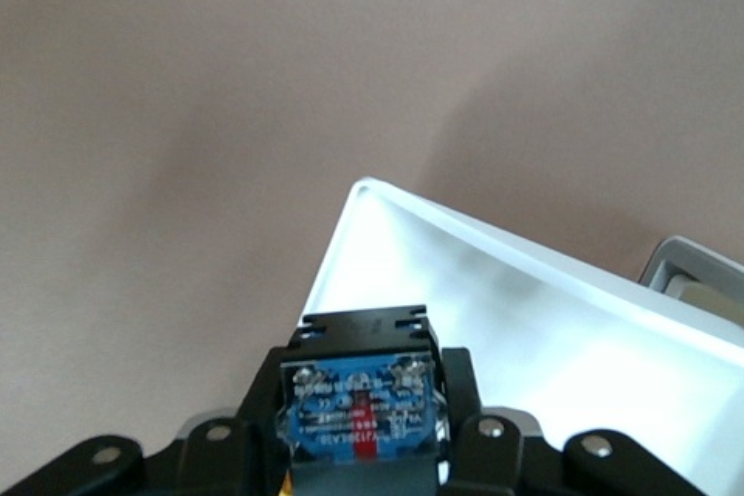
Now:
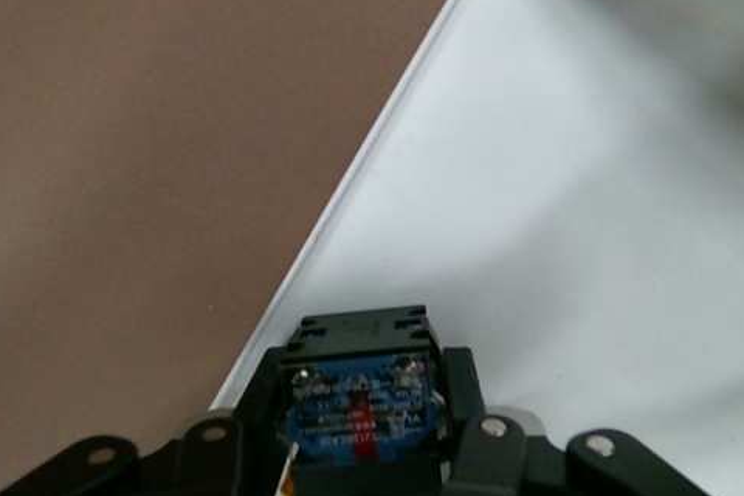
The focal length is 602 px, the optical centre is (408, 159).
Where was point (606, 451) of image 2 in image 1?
on the gripper
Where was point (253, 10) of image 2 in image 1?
[205, 204]
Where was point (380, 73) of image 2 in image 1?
[310, 238]
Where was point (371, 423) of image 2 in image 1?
moved
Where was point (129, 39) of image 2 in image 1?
[113, 239]
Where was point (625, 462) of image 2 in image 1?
on the gripper
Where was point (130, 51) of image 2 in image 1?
[116, 248]
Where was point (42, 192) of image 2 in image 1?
[65, 363]
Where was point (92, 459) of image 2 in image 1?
on the gripper
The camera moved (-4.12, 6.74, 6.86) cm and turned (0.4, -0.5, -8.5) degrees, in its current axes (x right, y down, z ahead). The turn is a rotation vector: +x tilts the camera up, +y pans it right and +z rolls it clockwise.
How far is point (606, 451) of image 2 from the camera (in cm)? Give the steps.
In image 1: it moves with the camera, so can't triangulate
Depth by eye ≈ 10.5 cm
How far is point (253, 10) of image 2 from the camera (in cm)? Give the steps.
In image 1: (205, 204)
Lens distortion: small
Corrected for the turn = (205, 204) rotated by (-0.4, 0.5, 8.5) degrees = (206, 178)
Parallax in y = 178 − 10 = 168 px
Pixels from centre = 178 − 159 = 19 px
Depth = (focal length × move down − pixels from centre × move ahead) / parallax = (602 × 6.74 − 19 × 6.86) / 168 = (4057.48 − 130.34) / 168 = 3927.14 / 168 = 23.4 cm
